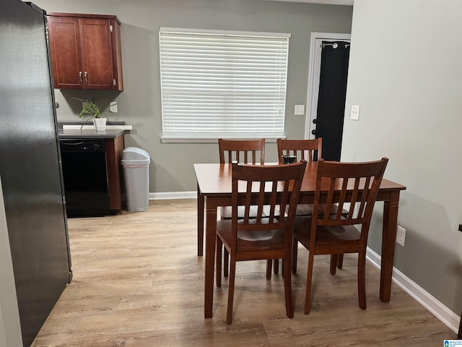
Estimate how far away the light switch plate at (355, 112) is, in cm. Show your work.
Opposite edges: (355, 104), (354, 120)
True size ≈ 14.2 cm
Apparent size = sqrt((355 - 354)^2 + (120 - 104)^2) = 16 px
Focal length ≈ 310 px
Depth = focal length * true size / apparent size = 310 * 14.2 / 16 = 275.1 cm
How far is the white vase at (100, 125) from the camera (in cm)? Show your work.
Opposite edges: (92, 121), (106, 121)
True size ≈ 16.6 cm
Apparent size = 106 - 92 = 14 px
Depth = focal length * true size / apparent size = 310 * 16.6 / 14 = 367.6 cm
